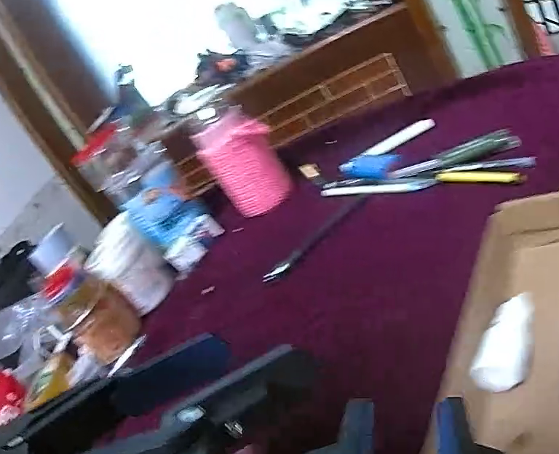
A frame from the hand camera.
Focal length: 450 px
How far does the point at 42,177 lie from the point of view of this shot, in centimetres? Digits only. 176.4
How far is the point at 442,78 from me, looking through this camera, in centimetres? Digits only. 116.1
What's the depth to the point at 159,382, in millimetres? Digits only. 172
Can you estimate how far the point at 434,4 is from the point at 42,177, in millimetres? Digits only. 1635
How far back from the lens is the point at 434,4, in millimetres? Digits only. 1151
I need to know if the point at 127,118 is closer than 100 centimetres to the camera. no
